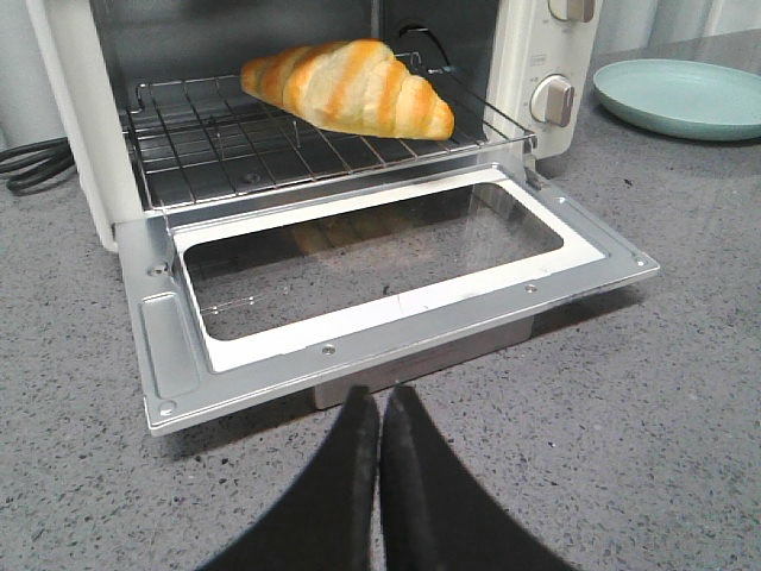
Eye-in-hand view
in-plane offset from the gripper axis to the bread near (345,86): 0.7 inches to the left, then 1.9 inches up.
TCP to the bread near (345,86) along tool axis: 10.6 inches.
